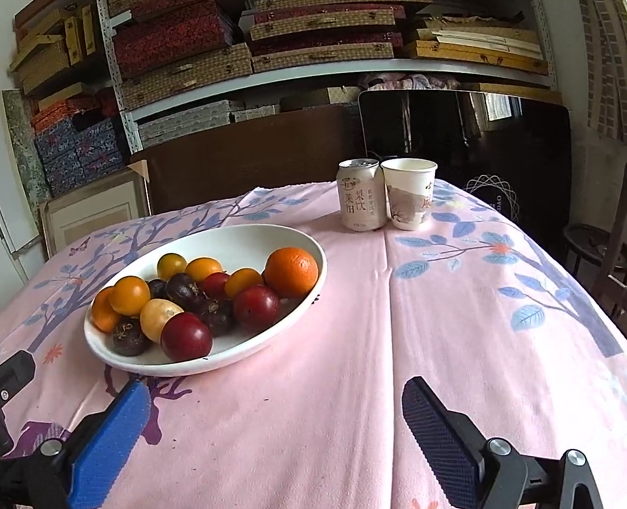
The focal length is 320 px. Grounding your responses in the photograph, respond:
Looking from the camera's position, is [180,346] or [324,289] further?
[324,289]

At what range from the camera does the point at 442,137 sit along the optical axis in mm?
1029

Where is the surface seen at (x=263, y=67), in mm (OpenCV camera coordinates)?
(-161, -697, 1016)

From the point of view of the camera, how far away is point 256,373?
0.738 ft

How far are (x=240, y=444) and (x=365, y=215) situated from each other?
12.40 inches

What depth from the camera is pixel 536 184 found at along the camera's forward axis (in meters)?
1.066

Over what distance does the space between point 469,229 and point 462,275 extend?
0.345 feet

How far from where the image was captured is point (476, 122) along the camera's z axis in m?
1.000

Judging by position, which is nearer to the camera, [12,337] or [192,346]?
[192,346]

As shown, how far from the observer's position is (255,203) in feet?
1.910

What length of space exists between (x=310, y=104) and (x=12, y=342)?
120.3 cm

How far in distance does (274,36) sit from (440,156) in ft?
2.421

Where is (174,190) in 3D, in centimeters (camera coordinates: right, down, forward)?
(-54.5, -27.0, 116.5)

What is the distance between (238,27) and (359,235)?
3.984 feet

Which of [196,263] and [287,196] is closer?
[196,263]

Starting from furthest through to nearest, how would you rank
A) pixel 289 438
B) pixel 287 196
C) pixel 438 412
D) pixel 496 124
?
pixel 496 124 > pixel 287 196 > pixel 289 438 > pixel 438 412

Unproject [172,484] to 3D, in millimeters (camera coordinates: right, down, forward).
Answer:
(-84, 140, 142)

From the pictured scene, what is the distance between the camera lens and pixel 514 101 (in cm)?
95.2

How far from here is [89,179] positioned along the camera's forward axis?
121.1 centimetres

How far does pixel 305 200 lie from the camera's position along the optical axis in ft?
1.818

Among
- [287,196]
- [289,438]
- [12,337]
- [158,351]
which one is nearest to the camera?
[289,438]

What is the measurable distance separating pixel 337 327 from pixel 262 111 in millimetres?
1094

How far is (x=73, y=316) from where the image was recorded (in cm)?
32.3
